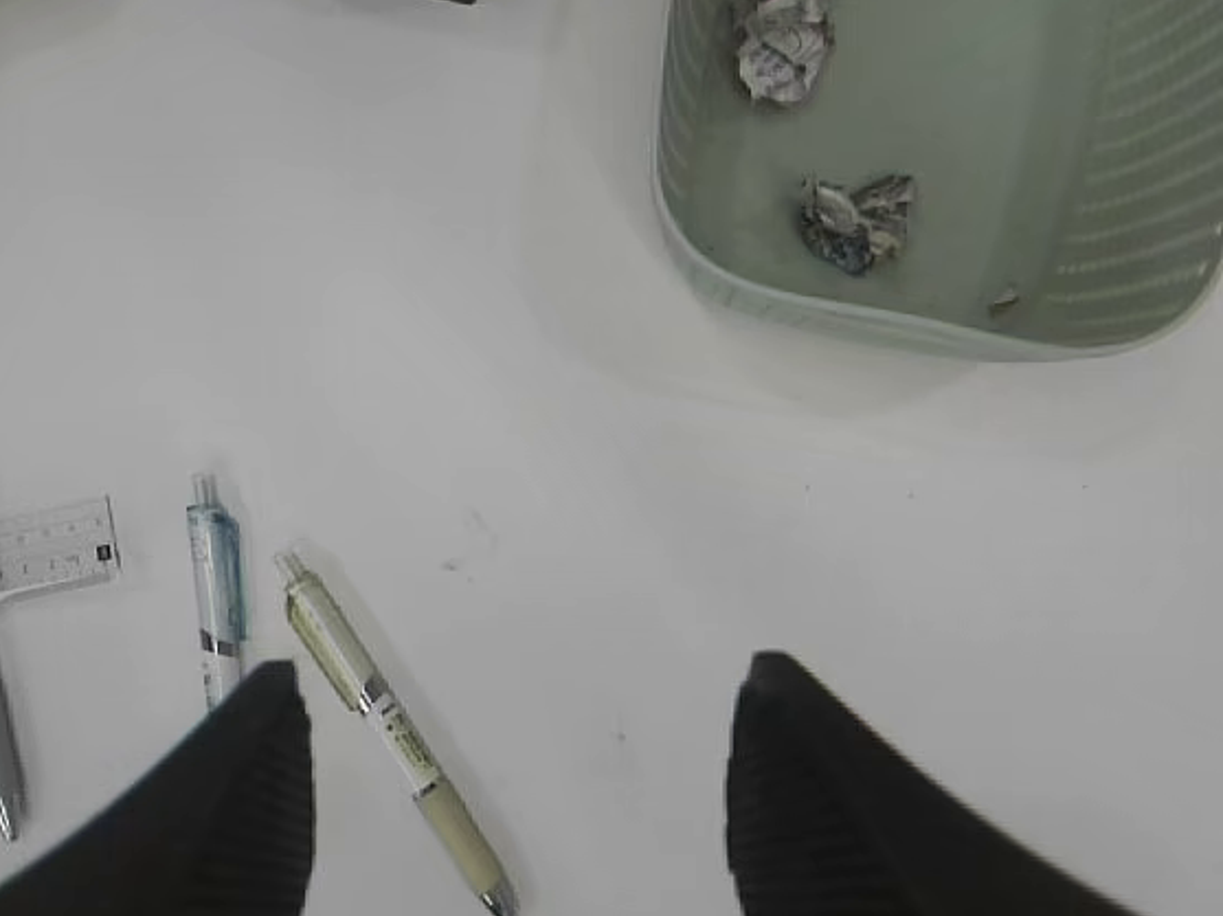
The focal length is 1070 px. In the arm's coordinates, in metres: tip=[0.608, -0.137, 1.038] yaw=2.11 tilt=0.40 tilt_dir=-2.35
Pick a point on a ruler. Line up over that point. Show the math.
Ruler: at (60, 548)
Going straight down, the gripper lands at: (577, 504)
Gap right in the image ≈ -0.186 m
Gap up in the image ≈ -0.017 m
Image right, in the arm's axes = (cos(yaw), sin(yaw)) = (cos(2.11), sin(2.11)) = (-0.513, 0.858)
Image up, in the arm's axes = (-sin(yaw), cos(yaw)) = (-0.858, -0.513)
Move = gap right × image right + gap up × image up = -0.186 × (-0.513, 0.858) + (-0.017) × (-0.858, -0.513) = (0.110, -0.151) m
New position = tip + move = (0.608, -0.137) + (0.110, -0.151) = (0.718, -0.288) m
Length of the move = √(0.110² + (-0.151)²) = 0.187 m
Lined up before the move (within 0.02 m)? 0.187 ≥ 0.02, so no
